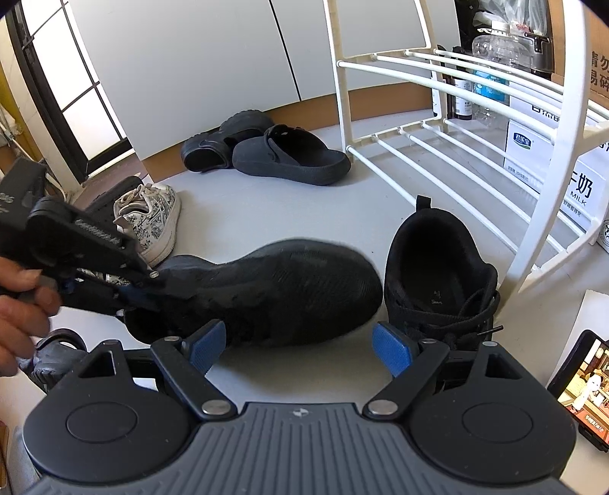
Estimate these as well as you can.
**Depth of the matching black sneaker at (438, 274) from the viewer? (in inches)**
9.9 inches

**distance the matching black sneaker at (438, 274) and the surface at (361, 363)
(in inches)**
4.7 inches

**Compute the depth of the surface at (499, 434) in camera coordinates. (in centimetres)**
4.1 centimetres

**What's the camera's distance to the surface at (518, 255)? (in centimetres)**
19.7 centimetres

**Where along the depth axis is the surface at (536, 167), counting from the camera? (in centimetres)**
33.9 centimetres

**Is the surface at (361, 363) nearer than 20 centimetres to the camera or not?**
No

